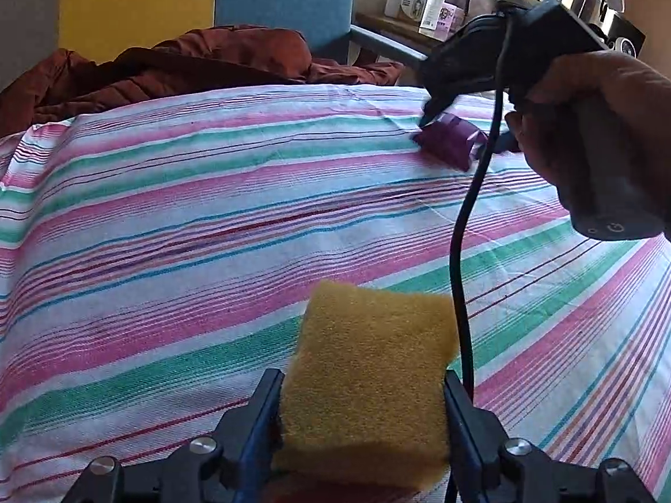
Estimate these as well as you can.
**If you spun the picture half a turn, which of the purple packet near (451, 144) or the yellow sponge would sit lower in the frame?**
the purple packet

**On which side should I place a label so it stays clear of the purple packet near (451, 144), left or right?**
left

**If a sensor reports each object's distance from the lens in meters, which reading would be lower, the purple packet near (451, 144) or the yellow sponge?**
the yellow sponge

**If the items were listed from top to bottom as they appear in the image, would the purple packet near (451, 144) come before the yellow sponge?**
yes

